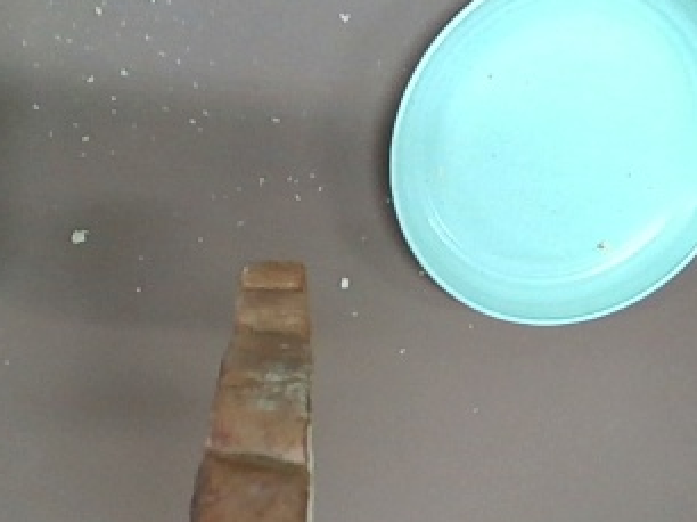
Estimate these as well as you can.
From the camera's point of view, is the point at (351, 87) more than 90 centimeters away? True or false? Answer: false
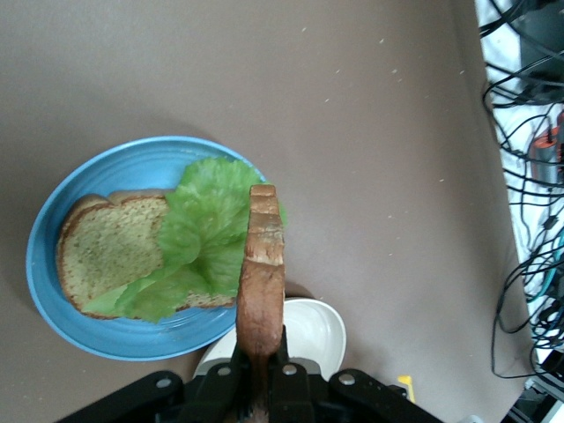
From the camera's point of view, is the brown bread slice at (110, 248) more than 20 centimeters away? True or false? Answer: true
